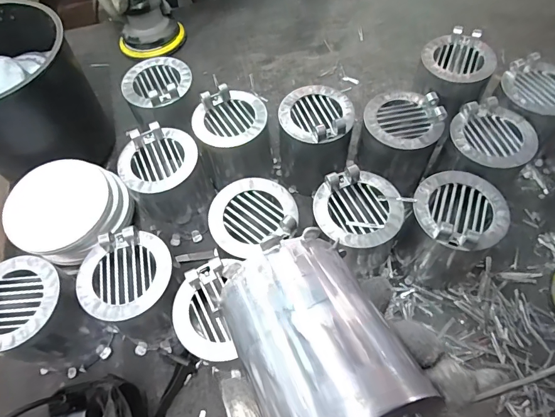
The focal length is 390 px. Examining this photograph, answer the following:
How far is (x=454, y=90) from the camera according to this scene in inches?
18.53

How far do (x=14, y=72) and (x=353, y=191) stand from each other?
431mm

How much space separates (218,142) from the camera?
0.44 m

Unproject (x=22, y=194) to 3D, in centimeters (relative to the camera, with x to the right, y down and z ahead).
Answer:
(-30.9, -1.7, 47.4)

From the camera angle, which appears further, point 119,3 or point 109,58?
point 109,58

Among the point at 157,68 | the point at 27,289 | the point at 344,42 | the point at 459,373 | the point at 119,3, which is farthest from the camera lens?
the point at 344,42

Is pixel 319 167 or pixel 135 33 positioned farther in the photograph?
pixel 135 33

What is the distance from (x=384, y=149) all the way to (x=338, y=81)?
0.24 m

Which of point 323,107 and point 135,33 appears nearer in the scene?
point 323,107

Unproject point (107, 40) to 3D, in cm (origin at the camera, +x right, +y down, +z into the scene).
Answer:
(-31.1, -30.8, 71.5)

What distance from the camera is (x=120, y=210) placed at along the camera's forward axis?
474 mm

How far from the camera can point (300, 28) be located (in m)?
0.71

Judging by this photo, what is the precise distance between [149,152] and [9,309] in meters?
0.20

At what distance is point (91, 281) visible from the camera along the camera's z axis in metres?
0.36

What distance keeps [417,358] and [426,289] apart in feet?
0.86

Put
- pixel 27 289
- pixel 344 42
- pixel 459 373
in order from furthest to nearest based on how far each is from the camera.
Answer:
pixel 344 42, pixel 27 289, pixel 459 373

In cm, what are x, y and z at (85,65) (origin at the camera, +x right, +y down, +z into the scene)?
(-33.1, -24.7, 67.4)

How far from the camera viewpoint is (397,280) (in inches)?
18.16

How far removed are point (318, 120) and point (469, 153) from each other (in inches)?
6.53

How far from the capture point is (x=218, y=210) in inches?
15.28

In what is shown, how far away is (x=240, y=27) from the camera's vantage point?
0.71m

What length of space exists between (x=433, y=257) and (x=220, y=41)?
1.700 ft

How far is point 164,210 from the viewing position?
1.453 feet
